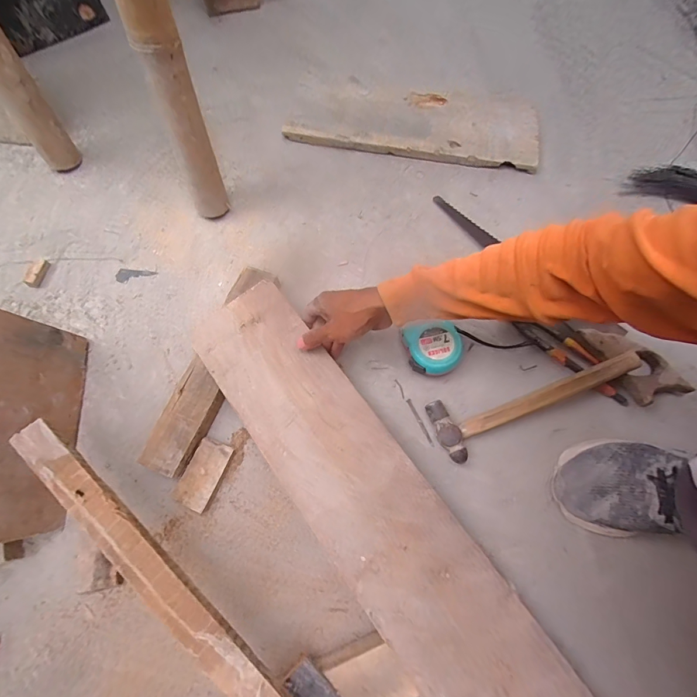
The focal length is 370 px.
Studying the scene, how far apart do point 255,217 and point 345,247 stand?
16.4 centimetres

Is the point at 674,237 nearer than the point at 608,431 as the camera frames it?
Yes

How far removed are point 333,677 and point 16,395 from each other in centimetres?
48.8

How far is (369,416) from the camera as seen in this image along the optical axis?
0.482 metres

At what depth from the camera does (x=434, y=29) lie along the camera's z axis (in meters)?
0.866

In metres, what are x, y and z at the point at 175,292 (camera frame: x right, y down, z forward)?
(-0.278, -0.091, 0.590)

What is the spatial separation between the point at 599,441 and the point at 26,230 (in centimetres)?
95.5

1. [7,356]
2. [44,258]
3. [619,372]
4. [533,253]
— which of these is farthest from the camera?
[44,258]

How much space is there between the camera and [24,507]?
16.88 inches

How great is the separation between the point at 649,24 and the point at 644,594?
1.044 m

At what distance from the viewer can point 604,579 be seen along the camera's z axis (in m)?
0.468

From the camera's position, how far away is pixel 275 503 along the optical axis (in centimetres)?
49.0

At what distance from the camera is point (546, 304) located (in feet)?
1.261

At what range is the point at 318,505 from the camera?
44.4cm

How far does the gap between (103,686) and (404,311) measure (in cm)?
55.4

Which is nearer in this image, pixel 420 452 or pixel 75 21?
pixel 420 452

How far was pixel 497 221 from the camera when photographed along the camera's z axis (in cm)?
62.1

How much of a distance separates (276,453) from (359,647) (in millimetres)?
238

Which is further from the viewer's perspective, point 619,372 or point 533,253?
point 619,372

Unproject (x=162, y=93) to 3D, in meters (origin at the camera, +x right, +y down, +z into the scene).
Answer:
(-0.234, -0.321, 0.462)

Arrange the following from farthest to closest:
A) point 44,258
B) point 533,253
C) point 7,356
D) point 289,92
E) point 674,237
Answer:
point 289,92, point 44,258, point 7,356, point 533,253, point 674,237

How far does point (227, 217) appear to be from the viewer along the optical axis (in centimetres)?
63.0

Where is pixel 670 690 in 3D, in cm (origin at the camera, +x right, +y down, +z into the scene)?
(37.4, 39.7, 42.7)
